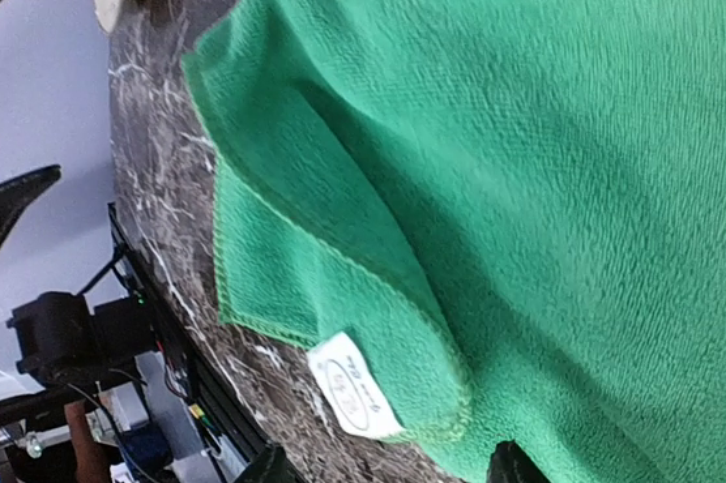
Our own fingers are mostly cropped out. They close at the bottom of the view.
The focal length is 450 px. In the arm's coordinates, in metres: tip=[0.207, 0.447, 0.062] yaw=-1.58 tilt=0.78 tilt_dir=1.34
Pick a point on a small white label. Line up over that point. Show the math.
Small white label: at (362, 407)
Spot straight below the gripper: (449, 421)
Error right in the picture ~ -0.030 m
Error up in the picture ~ -0.010 m (measured parallel to the ground, though from here the point appears above the landing spot)
Picture right, in the arm's axes = (cos(yaw), sin(yaw)) = (cos(-1.58), sin(-1.58)) = (-0.009, -1.000)
Picture up, in the arm's axes = (-sin(yaw), cos(yaw)) = (1.000, -0.009)
Move = error right * picture right + error up * picture up = -0.030 * (-0.009, -1.000) + (-0.010) * (1.000, -0.009) = (-0.010, 0.030) m
Goal = tip + move = (0.207, 0.447) + (-0.010, 0.030) = (0.197, 0.477) m
Distance to move = sqrt((-0.010)**2 + 0.030**2) = 0.032 m
Lined up before the move (within 0.02 m)? 0.032 >= 0.02, so no
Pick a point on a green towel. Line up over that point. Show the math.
Green towel: at (519, 159)
Spot straight below the gripper: (449, 421)
Error right in the picture ~ 0.008 m
Error up in the picture ~ 0.066 m
Picture right, in the arm's axes = (cos(yaw), sin(yaw)) = (cos(-1.58), sin(-1.58)) = (-0.009, -1.000)
Picture up, in the arm's axes = (-sin(yaw), cos(yaw)) = (1.000, -0.009)
Move = error right * picture right + error up * picture up = 0.008 * (-0.009, -1.000) + 0.066 * (1.000, -0.009) = (0.066, -0.009) m
Goal = tip + move = (0.207, 0.447) + (0.066, -0.009) = (0.273, 0.438) m
Distance to move = sqrt(0.066**2 + (-0.009)**2) = 0.067 m
Lined up before the move (within 0.02 m)? 0.067 >= 0.02, so no
